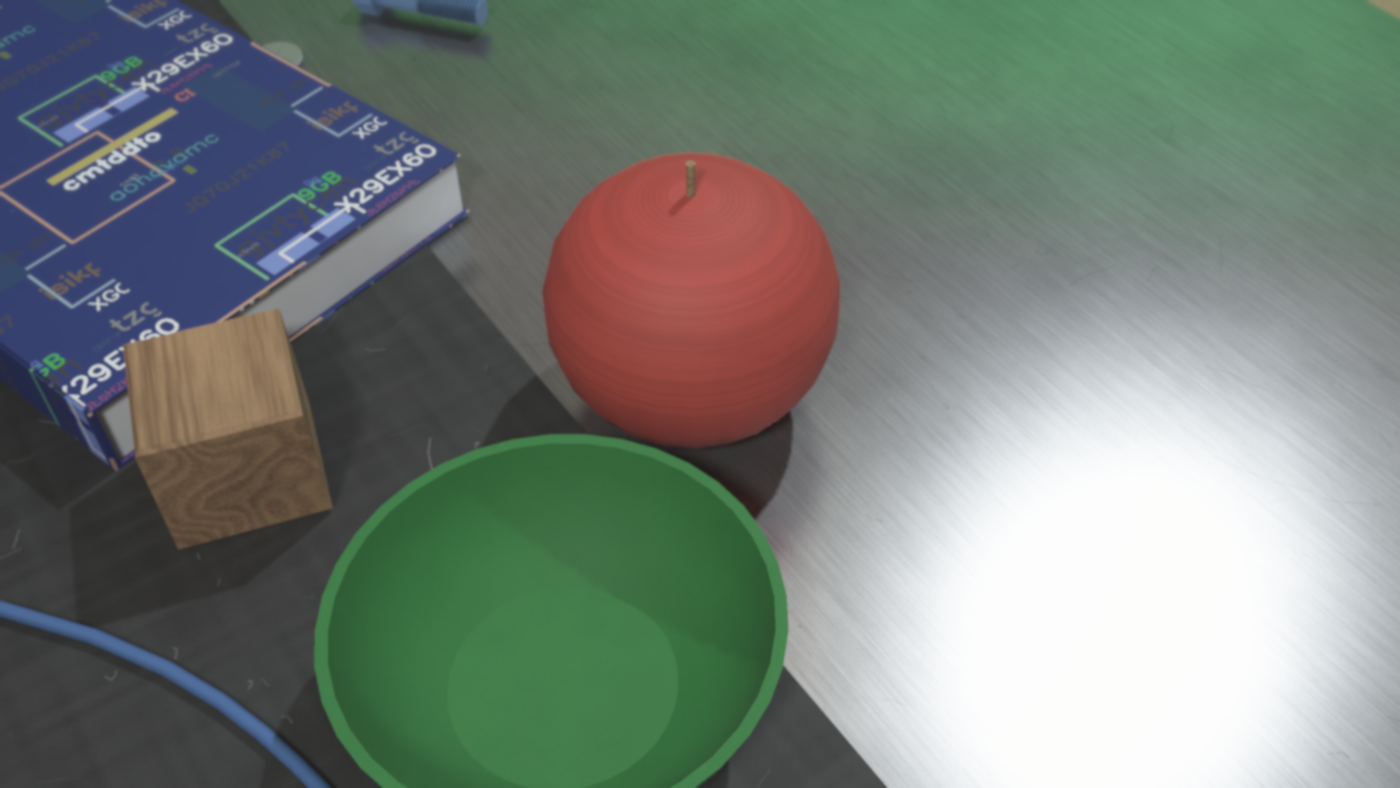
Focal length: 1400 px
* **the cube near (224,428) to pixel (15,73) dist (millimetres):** 214
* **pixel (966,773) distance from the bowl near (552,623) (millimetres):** 110
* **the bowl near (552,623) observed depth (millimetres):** 361
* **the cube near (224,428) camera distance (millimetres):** 355
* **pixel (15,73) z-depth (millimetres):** 488
